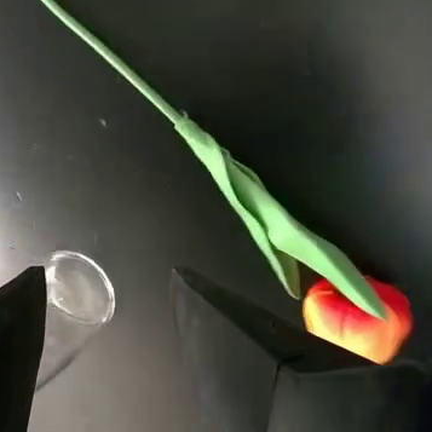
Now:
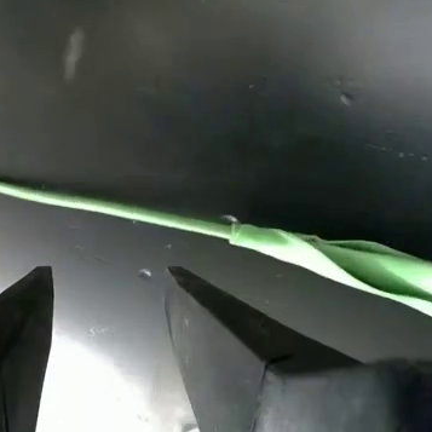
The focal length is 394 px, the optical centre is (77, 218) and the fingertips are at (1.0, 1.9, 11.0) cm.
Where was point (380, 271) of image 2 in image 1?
[248, 193]
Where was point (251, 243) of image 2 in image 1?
[186, 134]
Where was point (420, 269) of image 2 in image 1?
[268, 202]
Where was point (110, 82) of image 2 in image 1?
out of view
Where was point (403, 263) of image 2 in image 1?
[261, 192]
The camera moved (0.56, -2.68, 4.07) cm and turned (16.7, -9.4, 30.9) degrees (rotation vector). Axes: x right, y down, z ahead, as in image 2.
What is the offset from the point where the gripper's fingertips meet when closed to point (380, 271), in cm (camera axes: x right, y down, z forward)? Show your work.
In image 1: (248, 193)
Lens distortion: small
Corrected for the turn = (248, 193) rotated by (-16.7, 9.4, -30.9) degrees = (316, 196)
Disparity in y = 196 − 271 = -75 px
Pixels from centre = 196 − 218 = -22 px
Depth = (focal length × move down − pixels from centre × move ahead) / disparity = (394 × (-2.68) − (-22) × 4.07) / (-75) = (-1055.92 − (-89.54)) / (-75) = -966.38 / (-75) = 12.9 cm
Right of the camera ≈ 10.1 cm
Down from the camera ≈ 1.8 cm
From the fingertips = (right, down, depth) − fingertips = (10.1, 1.8, 12.9) − (1.0, 1.9, 11.0) = (9.1, -0.1, 1.9) cm
If I closed now, would that point be between the fingertips? no
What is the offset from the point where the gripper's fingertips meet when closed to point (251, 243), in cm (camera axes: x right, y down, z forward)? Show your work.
In image 1: (186, 134)
Lens distortion: small
Corrected for the turn = (186, 134) rotated by (-16.7, 9.4, -30.9) degrees = (220, 182)
Disparity in y = 182 − 243 = -61 px
Pixels from centre = 182 − 218 = -36 px
Depth = (focal length × move down − pixels from centre × move ahead) / disparity = (394 × (-2.68) − (-36) × 4.07) / (-61) = (-1055.92 − (-146.52)) / (-61) = -909.4 / (-61) = 14.9 cm
Right of the camera = (x − centre x) × depth / focal length = (251 − 77) × 14.9 / 394 = 6.6 cm
Down from the camera = (y − centre y) × depth / focal length = (243 − 218) × 14.9 / 394 = 0.9 cm
From the fingertips = (right, down, depth) − fingertips = (6.6, 0.9, 14.9) − (1.0, 1.9, 11.0) = (5.6, -1.0, 3.9) cm
If I closed now, would that point be between the fingertips? no
